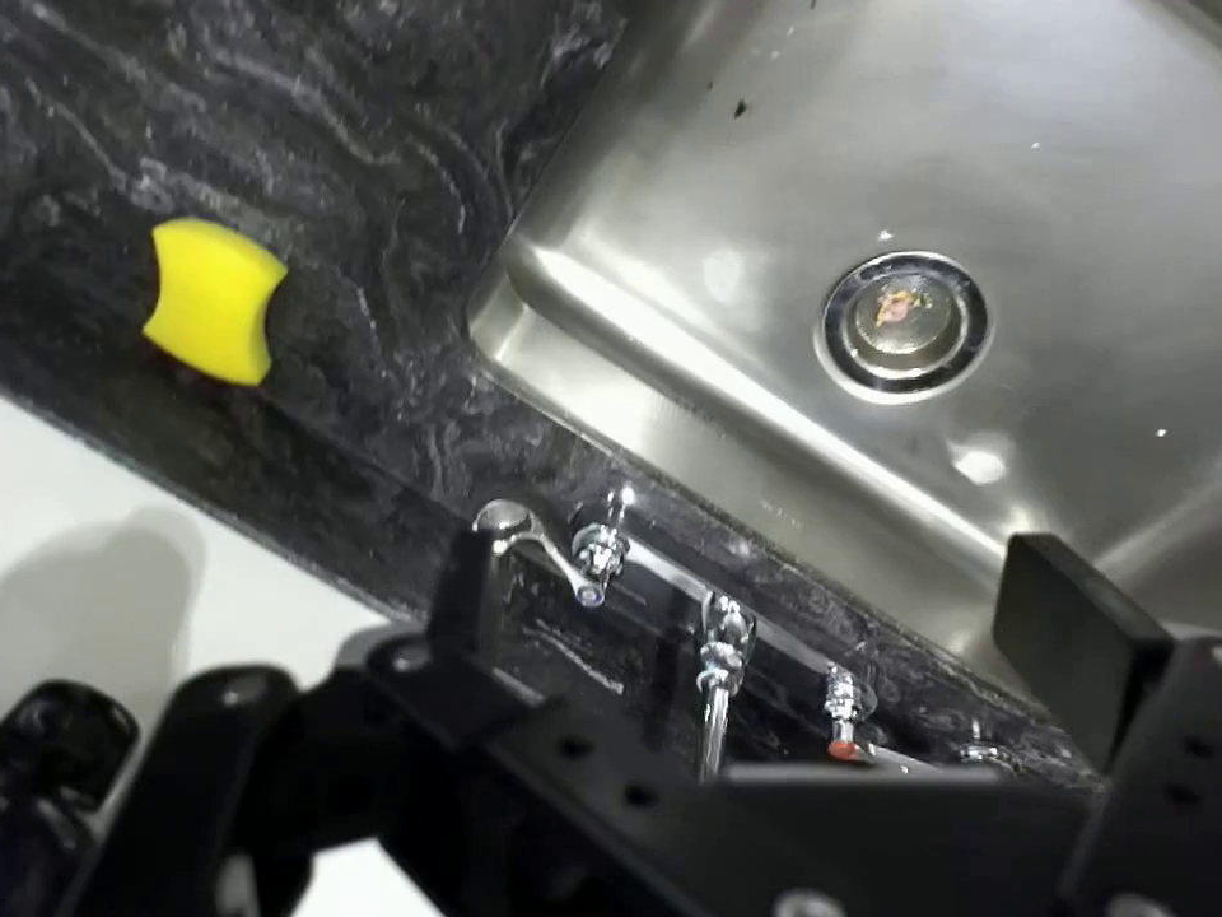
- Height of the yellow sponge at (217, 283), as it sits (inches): 1
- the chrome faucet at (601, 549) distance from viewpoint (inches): 24
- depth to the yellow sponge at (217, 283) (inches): 22
